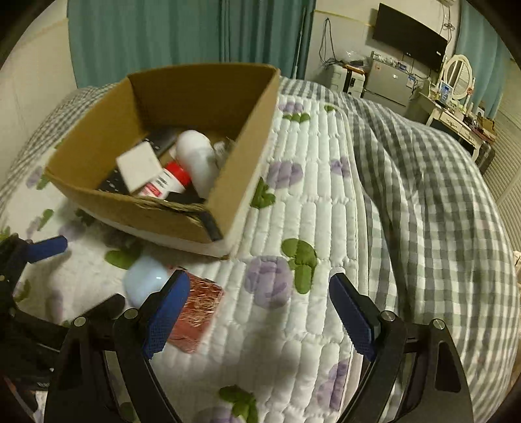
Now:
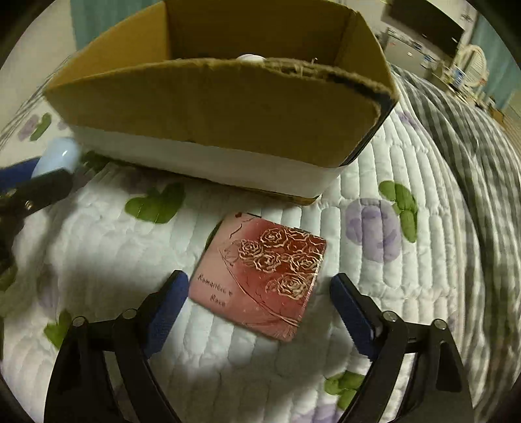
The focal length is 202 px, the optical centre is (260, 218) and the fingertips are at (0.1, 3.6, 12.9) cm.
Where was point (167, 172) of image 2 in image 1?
[130, 235]
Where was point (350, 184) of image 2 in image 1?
[257, 243]
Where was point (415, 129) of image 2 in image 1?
[344, 177]
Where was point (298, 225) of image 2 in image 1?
[213, 275]
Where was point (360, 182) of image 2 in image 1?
[266, 241]
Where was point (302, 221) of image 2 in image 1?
[218, 272]
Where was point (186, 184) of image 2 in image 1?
[143, 242]
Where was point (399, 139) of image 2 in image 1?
[316, 194]
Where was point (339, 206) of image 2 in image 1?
[246, 261]
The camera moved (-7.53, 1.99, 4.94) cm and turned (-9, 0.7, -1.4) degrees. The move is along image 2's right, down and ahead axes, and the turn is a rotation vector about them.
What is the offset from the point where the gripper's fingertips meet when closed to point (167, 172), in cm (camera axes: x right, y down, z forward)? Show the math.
Same point in image 1: (130, 235)
Lens distortion: too large to triangulate
Depth by eye ≈ 14.7 cm
Right of the camera ≈ -7.5 cm
Down from the camera ≈ -3.7 cm
Offset = (right, down, depth) − fingertips = (-7.5, -3.7, 14.7) − (0.1, 3.6, 12.9) = (-7.6, -7.3, 1.8) cm
If I closed now, would that point be between the fingertips? no
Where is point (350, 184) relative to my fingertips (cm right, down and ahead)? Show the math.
Same point in image 1: (257, 243)
Lens distortion: too large to triangulate
Depth by eye ≈ 14.2 cm
Right of the camera ≈ 6.9 cm
Down from the camera ≈ -2.6 cm
Offset = (right, down, depth) − fingertips = (6.9, -2.6, 14.2) − (0.1, 3.6, 12.9) = (6.8, -6.2, 1.3) cm
If I closed now, would that point be between the fingertips? no
